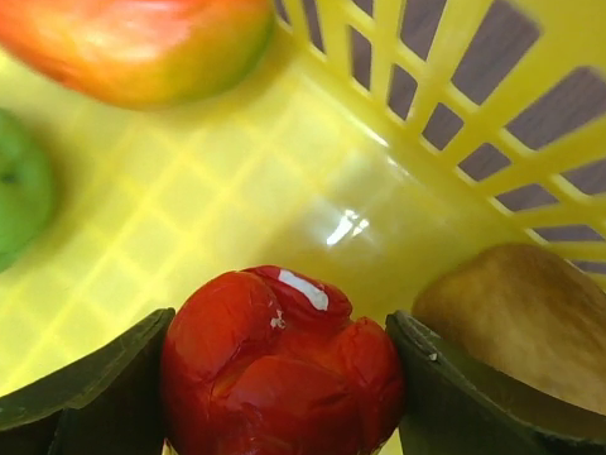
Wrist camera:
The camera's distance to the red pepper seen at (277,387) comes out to 3.8 inches.
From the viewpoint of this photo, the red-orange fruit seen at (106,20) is 5.5 inches away.
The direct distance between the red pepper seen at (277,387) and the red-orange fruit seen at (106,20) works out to 4.4 inches.
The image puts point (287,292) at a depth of 4.6 inches.
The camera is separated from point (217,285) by 4.4 inches.
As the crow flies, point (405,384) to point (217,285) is 2.1 inches.
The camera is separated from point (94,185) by 7.7 inches.
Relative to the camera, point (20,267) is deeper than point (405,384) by 3.2 inches.
